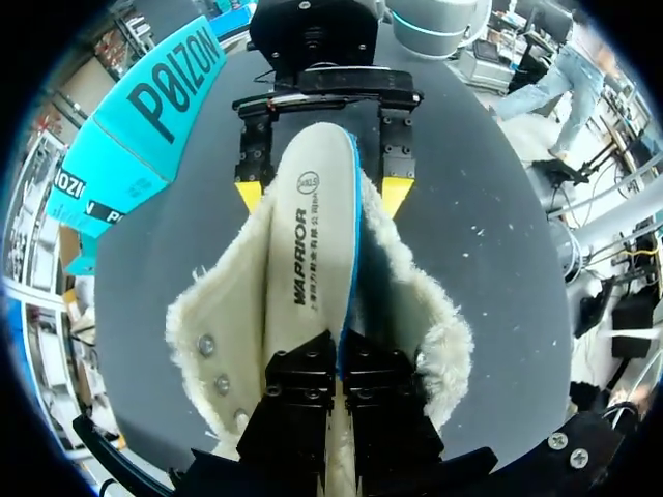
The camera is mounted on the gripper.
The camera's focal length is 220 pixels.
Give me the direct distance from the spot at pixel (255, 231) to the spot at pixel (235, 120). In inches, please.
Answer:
Approx. 8.2 inches.
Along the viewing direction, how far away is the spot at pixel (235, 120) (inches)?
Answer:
Approx. 8.3 inches.
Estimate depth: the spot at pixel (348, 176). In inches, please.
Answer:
Approx. 3.9 inches.
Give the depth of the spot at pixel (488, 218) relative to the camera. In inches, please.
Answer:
Approx. 6.2 inches.
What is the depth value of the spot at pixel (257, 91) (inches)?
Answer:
Approx. 8.9 inches.
